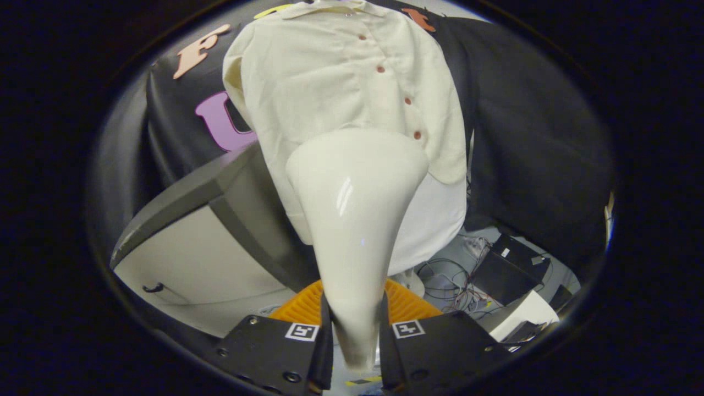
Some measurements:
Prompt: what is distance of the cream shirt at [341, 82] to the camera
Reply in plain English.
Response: Roughly 20.7 cm from the viewpoint.

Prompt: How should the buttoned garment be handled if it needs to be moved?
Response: It should be lifted gently by the shoulders so that the fabric is not creased and the buttons are not pulled.

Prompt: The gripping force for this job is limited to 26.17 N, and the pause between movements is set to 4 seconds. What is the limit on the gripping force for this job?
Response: 26.17 N

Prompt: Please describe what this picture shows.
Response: A gripper holds a smooth, glossy object with a flared end in front of a hanging shirt, with dark fabric bearing decorative letters behind it and cables and equipment below.

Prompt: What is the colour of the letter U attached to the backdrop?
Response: The letter U is purple.

